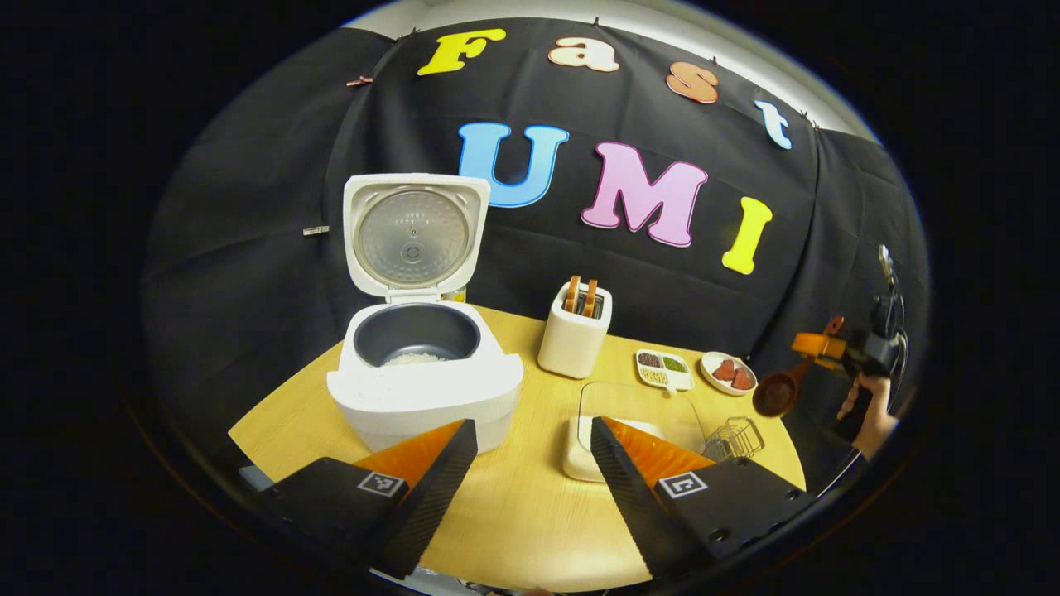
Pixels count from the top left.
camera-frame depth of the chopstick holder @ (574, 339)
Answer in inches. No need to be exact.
20 inches

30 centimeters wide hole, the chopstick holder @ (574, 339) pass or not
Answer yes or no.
yes

